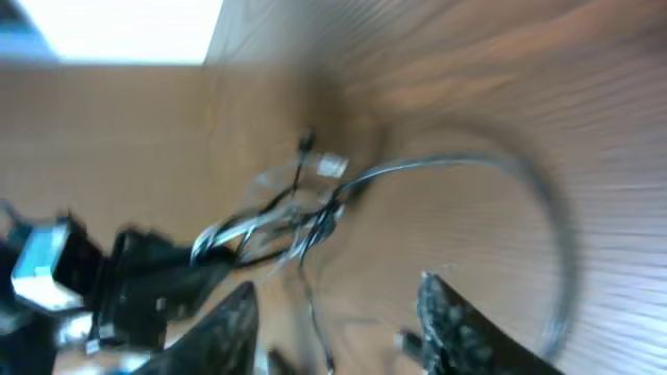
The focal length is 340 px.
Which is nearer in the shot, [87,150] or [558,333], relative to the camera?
[558,333]

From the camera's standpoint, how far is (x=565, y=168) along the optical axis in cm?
15.3

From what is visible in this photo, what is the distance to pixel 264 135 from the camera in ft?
1.810

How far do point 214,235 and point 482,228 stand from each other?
187 mm

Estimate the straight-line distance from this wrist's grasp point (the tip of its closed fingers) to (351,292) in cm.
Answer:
27.7

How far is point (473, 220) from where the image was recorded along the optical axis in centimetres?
20.3

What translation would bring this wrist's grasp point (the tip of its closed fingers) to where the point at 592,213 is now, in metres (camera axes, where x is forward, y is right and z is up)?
(0.051, 0.114, 0.023)

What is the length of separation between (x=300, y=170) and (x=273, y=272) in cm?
26.6

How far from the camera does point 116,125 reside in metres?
0.900

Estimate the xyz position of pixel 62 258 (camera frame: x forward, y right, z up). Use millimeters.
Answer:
(212, -170, -46)

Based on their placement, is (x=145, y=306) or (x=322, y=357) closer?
(x=145, y=306)

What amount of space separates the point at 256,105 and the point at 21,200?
27.39 inches

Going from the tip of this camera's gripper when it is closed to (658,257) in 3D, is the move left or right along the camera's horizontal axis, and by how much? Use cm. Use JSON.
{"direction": "right", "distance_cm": 12.5}

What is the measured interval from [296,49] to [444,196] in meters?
0.265

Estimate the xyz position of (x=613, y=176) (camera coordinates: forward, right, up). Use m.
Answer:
(0.137, 0.115, 0.004)

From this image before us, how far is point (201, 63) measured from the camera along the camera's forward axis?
0.992 meters

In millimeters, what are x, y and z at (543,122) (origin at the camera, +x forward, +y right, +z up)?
(158, 100, 30)

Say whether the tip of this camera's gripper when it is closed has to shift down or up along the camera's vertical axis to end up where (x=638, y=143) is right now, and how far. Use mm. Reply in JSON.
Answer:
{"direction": "up", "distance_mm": 51}

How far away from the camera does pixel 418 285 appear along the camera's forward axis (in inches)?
10.19

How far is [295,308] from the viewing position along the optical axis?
539mm

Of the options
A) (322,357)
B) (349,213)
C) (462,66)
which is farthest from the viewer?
(322,357)

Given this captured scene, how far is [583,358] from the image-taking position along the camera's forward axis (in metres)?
0.157

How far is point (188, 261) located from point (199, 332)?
208mm

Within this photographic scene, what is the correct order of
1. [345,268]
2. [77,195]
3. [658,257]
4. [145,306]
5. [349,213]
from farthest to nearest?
1. [77,195]
2. [345,268]
3. [349,213]
4. [145,306]
5. [658,257]

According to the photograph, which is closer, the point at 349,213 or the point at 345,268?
the point at 349,213

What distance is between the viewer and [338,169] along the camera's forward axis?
13.59 inches

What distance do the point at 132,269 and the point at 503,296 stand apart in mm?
260
